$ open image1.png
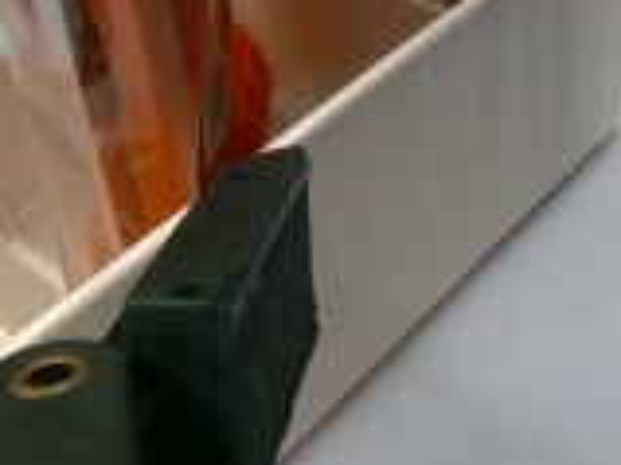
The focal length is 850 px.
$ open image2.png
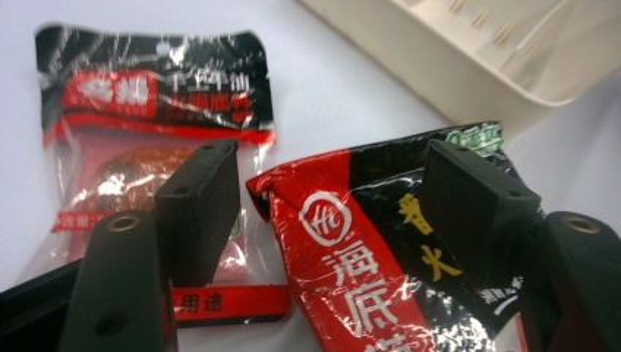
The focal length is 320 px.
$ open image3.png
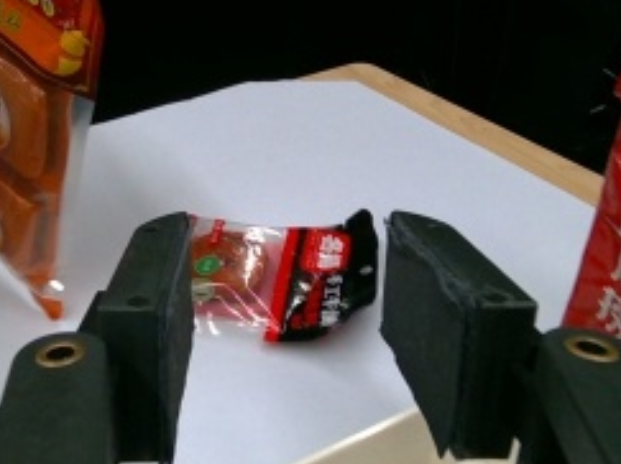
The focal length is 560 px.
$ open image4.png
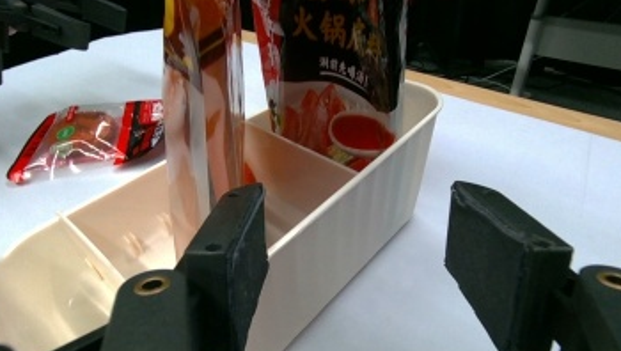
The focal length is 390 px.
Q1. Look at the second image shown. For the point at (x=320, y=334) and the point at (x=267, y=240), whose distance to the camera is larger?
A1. point at (x=267, y=240)

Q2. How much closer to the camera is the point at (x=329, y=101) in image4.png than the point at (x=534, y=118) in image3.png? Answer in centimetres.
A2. 138.6

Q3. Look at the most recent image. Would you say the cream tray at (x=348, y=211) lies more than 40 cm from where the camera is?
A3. no

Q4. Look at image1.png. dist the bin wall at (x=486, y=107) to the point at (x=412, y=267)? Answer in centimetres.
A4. 4.1

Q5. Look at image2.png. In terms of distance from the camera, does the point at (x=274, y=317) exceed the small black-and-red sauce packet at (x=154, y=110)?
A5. no

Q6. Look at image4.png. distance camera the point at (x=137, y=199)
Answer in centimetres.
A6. 25.2

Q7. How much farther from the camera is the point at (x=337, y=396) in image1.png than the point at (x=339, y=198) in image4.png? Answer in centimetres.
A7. 3.6

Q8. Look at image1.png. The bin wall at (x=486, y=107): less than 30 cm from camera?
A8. yes

